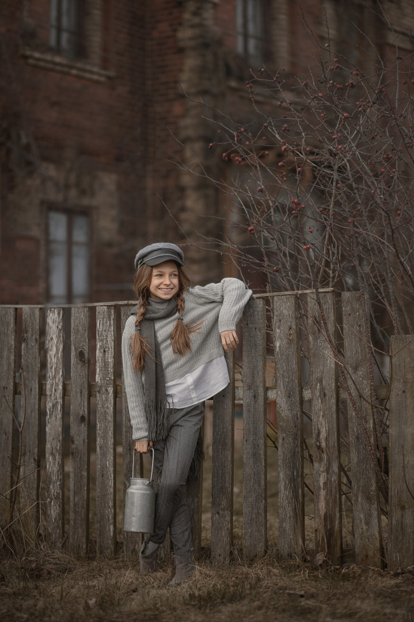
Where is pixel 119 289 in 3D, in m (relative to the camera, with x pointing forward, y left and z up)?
(9.90, 1.28, 0.31)

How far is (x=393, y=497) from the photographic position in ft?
11.2

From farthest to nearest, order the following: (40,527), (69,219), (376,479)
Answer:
(69,219), (40,527), (376,479)

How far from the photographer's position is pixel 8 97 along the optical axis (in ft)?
28.8

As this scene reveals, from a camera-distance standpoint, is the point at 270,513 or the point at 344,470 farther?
the point at 270,513

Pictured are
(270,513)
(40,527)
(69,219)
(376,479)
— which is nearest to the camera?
(376,479)

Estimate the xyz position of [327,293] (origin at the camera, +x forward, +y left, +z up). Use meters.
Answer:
(3.49, -0.62, 0.09)

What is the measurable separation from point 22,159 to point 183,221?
2402 millimetres

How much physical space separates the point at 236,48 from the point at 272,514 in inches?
294

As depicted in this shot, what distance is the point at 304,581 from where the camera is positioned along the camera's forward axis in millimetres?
3365

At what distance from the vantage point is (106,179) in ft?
32.2

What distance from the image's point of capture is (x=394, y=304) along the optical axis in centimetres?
360

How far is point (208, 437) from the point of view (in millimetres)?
7477

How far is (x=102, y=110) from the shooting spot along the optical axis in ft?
32.0

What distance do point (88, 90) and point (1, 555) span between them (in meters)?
7.22

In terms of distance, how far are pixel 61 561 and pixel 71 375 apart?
109cm

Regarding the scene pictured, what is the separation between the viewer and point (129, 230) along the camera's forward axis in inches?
394

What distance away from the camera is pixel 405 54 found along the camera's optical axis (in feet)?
35.2

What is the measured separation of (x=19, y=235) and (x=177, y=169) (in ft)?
8.27

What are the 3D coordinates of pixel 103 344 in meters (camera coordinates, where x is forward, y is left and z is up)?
(4.07, 0.62, -0.20)

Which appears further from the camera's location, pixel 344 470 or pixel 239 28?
pixel 239 28

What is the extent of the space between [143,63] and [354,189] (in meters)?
7.51
